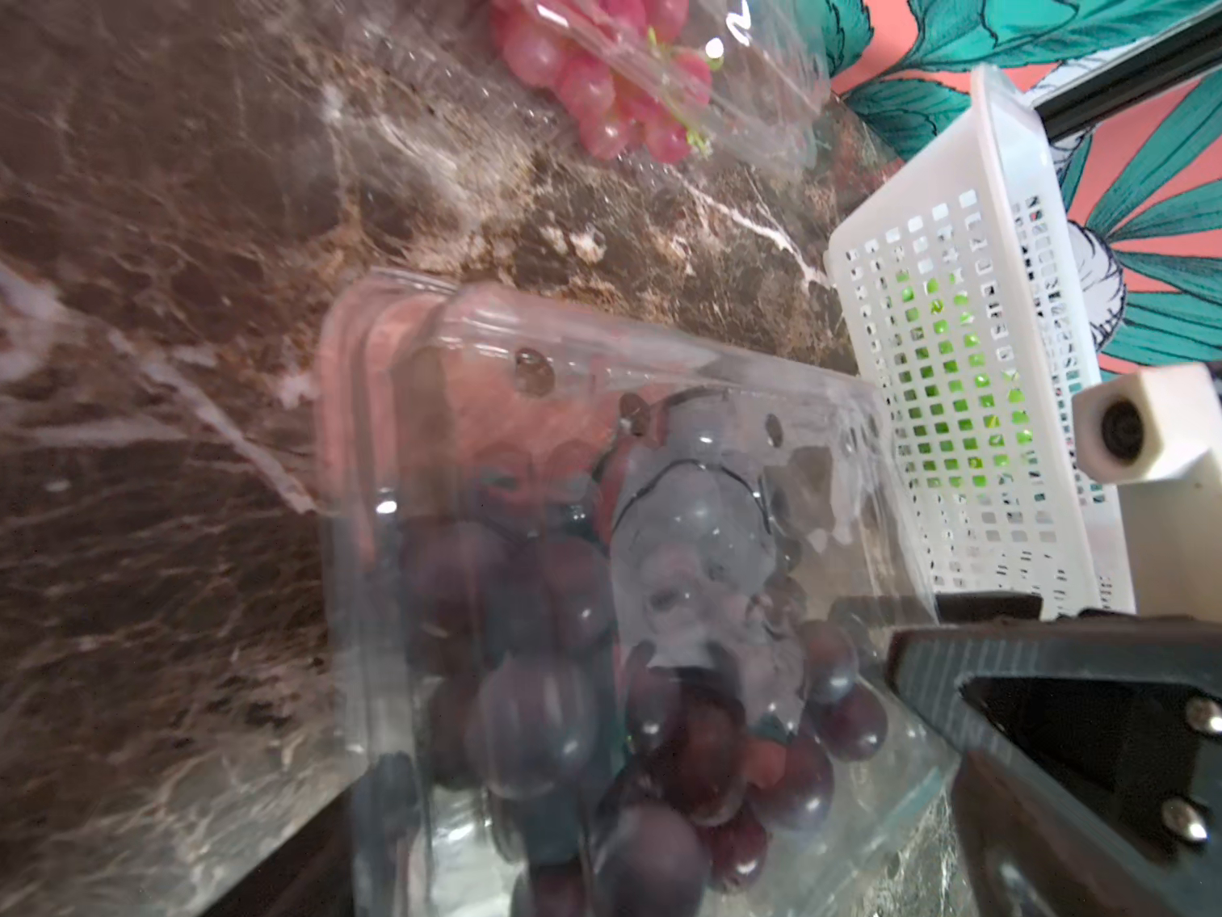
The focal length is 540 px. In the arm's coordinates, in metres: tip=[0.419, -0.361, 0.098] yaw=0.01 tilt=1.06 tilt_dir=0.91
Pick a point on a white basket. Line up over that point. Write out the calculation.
White basket: pixel (951, 257)
Where the gripper would land: (471, 732)
Offset right in the image ≈ 0.190 m
Offset up in the image ≈ 0.196 m
Image right, in the arm's axes = (cos(yaw), sin(yaw)) = (cos(0.01), sin(0.01)) = (1.000, 0.010)
Image up, in the arm's axes = (-sin(yaw), cos(yaw)) = (-0.010, 1.000)
Move = offset right × image right + offset up × image up = 0.190 × (1.000, 0.010) + 0.196 × (-0.010, 1.000) = (0.188, 0.198) m
New position = tip + move = (0.419, -0.361) + (0.188, 0.198) = (0.607, -0.163) m
Length of the move = √(0.188² + 0.198²) = 0.273 m
Lined up before the move (within 0.02 m)? 0.273 ≥ 0.02, so no
